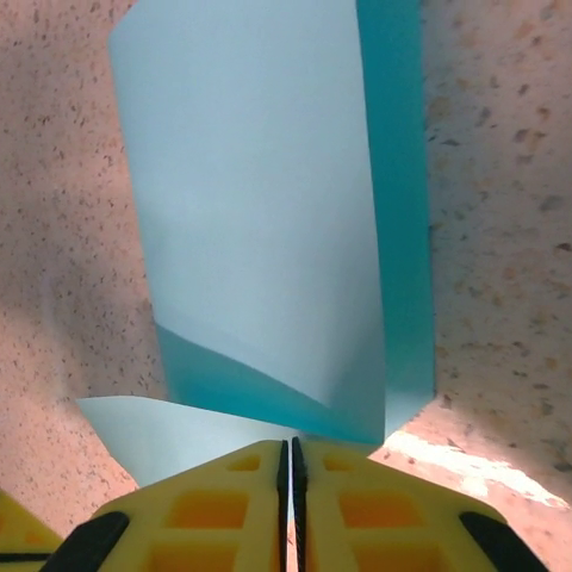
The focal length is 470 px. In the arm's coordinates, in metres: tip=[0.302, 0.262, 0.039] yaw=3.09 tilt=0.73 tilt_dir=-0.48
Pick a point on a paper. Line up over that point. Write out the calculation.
Paper: at (271, 113)
Spot straight below the gripper: (355, 420)
Error right in the picture ≈ -0.023 m
Error up in the picture ≈ 0.073 m
Picture right, in the arm's axes = (cos(yaw), sin(yaw)) = (cos(3.09), sin(3.09)) = (-0.999, 0.052)
Picture up, in the arm's axes = (-sin(yaw), cos(yaw)) = (-0.052, -0.999)
Move = error right × picture right + error up × picture up = -0.023 × (-0.999, 0.052) + 0.073 × (-0.052, -0.999) = (0.019, -0.074) m
New position = tip + move = (0.302, 0.262) + (0.019, -0.074) = (0.321, 0.188) m
Distance to move = √(0.019² + (-0.074)²) = 0.076 m
Already lined up (within 0.02 m)? 0.076 ≥ 0.02, so no
